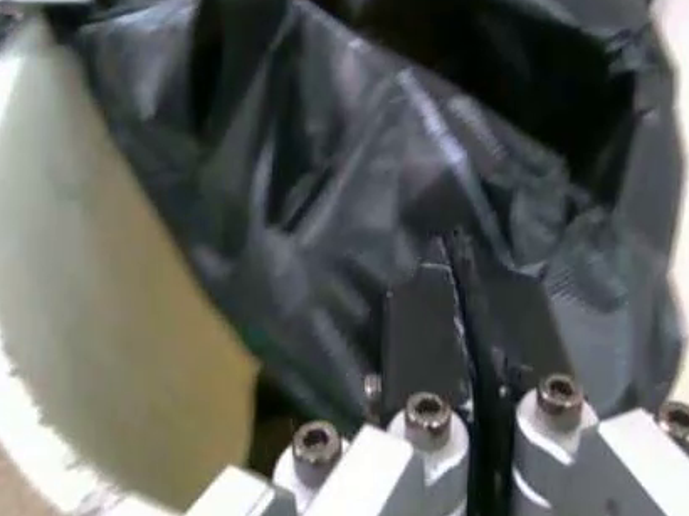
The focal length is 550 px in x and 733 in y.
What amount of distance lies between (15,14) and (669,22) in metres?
0.388

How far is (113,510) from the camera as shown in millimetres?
151

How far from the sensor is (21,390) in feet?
0.563

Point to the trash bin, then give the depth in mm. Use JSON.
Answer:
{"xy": [66, 340], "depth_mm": 216}

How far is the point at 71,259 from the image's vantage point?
23.3 cm

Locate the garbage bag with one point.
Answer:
(368, 138)

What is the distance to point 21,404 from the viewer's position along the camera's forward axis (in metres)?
0.169

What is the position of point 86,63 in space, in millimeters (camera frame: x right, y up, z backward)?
(-105, 60, -232)

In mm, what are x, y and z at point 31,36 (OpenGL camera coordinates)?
(-126, 67, -231)

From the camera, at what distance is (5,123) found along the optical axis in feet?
0.714

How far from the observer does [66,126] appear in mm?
239

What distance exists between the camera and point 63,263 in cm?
22.8

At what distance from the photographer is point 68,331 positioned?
0.219m
